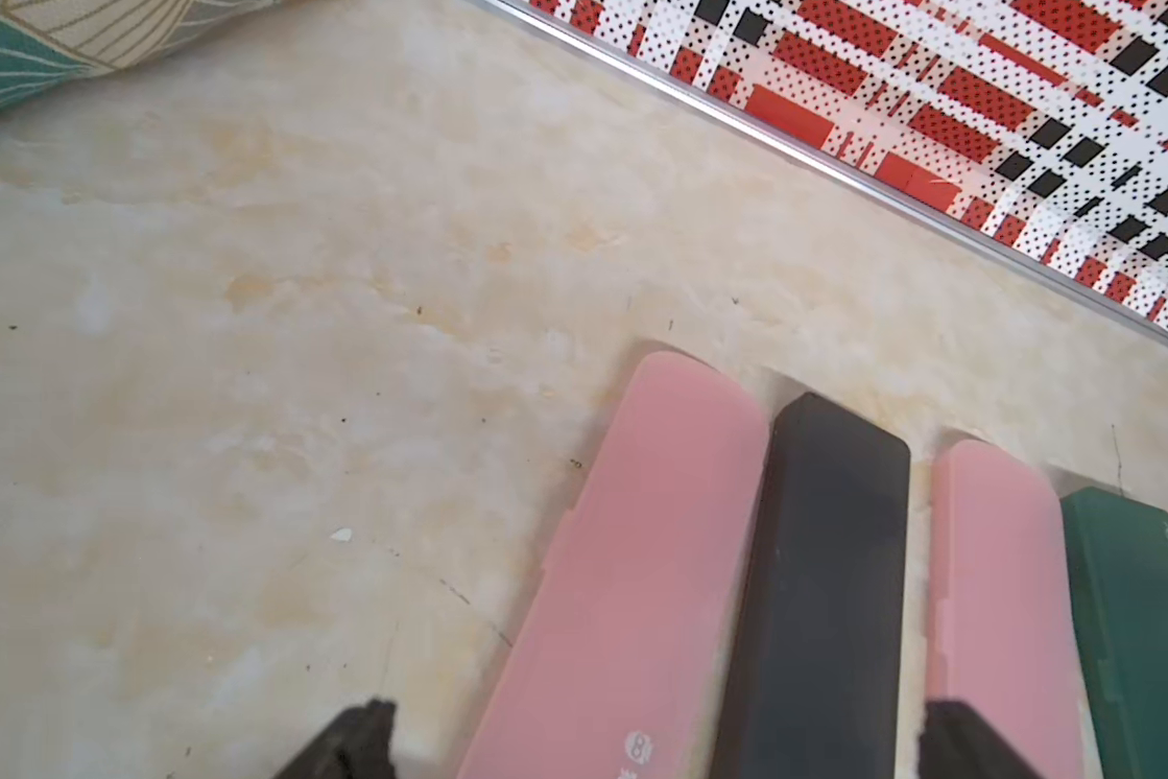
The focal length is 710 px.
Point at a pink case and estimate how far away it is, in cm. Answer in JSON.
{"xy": [568, 778], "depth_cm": 25.4}
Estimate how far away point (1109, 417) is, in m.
0.47
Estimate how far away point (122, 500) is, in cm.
24.8
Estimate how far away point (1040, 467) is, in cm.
42.8
